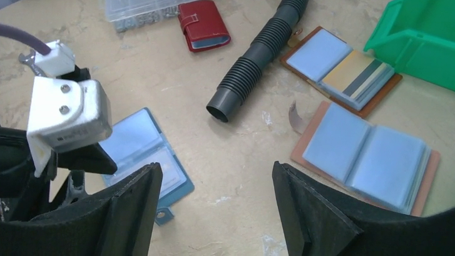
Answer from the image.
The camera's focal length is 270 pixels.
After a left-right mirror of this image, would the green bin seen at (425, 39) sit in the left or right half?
Left

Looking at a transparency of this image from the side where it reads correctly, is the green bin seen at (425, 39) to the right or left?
Right

